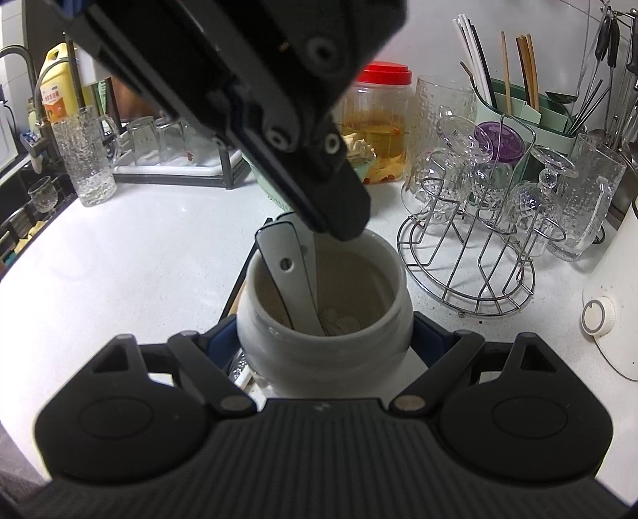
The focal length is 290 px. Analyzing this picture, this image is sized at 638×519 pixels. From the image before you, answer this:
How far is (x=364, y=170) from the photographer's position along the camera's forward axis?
1.085 feet

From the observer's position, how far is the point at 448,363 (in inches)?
2.82

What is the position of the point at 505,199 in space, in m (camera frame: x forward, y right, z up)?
(0.262, 0.189, 0.048)

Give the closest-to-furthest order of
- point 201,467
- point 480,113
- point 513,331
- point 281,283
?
point 201,467, point 281,283, point 513,331, point 480,113

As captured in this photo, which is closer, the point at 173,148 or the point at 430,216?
the point at 430,216

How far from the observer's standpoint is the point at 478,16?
0.29 meters

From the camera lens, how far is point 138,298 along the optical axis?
25.6 cm

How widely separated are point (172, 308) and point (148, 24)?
250 mm

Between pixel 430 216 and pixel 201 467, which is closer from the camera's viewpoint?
pixel 201 467

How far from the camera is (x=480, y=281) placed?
0.911 feet

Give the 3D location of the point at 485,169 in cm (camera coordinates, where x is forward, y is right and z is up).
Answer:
(25.2, 15.8, 7.5)

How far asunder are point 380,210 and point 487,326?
19.4 centimetres

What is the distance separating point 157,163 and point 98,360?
47.3 cm

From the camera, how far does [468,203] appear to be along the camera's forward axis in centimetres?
28.7

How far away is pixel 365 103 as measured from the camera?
0.35m

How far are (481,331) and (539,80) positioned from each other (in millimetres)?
408

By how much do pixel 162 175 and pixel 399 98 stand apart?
372 mm

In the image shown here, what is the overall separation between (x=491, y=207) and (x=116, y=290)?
1.367 feet

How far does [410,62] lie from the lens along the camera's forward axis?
37.6 centimetres

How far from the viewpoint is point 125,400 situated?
4.7 cm

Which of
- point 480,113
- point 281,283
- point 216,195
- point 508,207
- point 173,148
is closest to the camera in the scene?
point 281,283

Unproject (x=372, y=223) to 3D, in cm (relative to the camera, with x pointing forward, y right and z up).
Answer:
(34.8, 5.8, 2.7)

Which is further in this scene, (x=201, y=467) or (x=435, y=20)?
(x=435, y=20)
